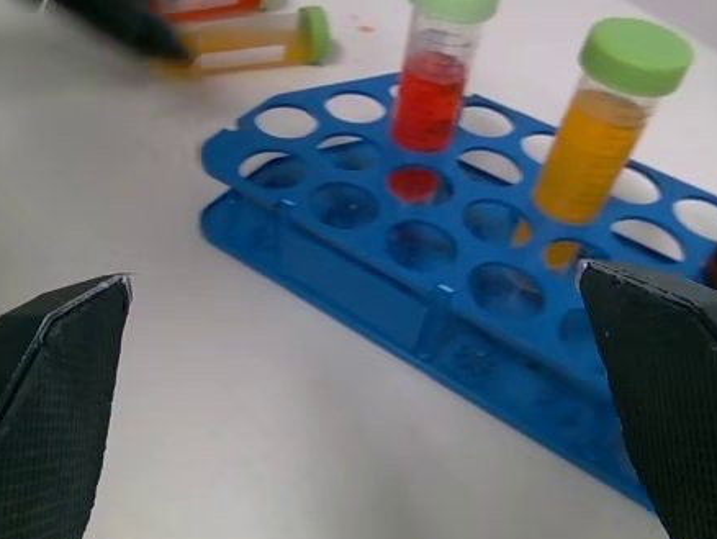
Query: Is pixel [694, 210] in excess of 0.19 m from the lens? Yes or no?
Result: yes
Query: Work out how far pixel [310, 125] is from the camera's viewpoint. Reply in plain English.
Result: It's about 0.314 m away.
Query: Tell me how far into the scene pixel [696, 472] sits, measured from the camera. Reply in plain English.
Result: 0.076 m, roughly.
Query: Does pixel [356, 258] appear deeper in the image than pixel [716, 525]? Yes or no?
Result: yes
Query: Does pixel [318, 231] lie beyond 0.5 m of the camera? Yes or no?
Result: no
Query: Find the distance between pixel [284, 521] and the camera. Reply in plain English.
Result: 0.212 m, roughly.
